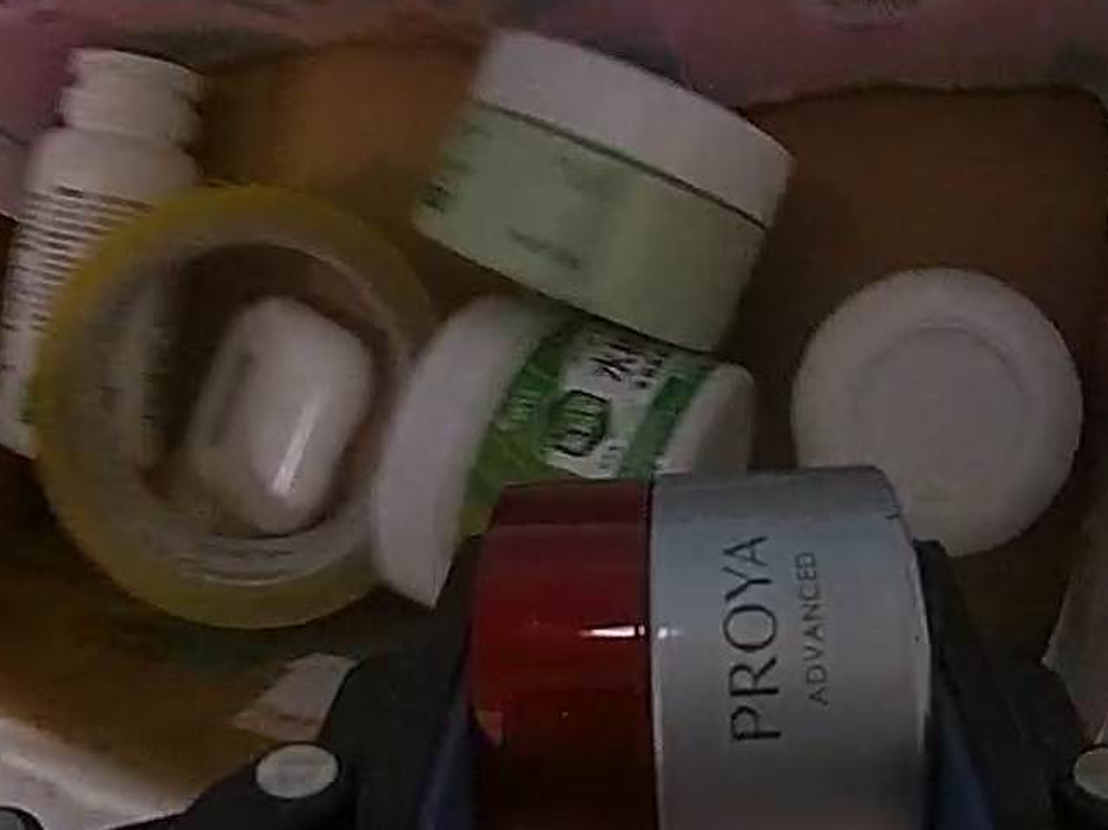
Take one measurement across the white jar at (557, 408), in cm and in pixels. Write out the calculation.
Actual size ≈ 6.5 cm
Opposite edges: (373, 487), (692, 351)
Size in pixels = √((692 - 373)² + (487 - 351)²) = 347 px
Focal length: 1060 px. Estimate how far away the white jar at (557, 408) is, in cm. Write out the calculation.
Depth = focal length · actual size / size in pixels = 1060 · 6.5 / 347 = 19.9 cm
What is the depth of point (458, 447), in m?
0.185
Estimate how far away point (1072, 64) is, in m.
0.209
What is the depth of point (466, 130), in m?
0.197
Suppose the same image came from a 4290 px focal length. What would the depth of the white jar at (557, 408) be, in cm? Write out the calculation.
Depth = focal length · actual size / size in pixels = 4290 · 6.5 / 347 = 80.4 cm
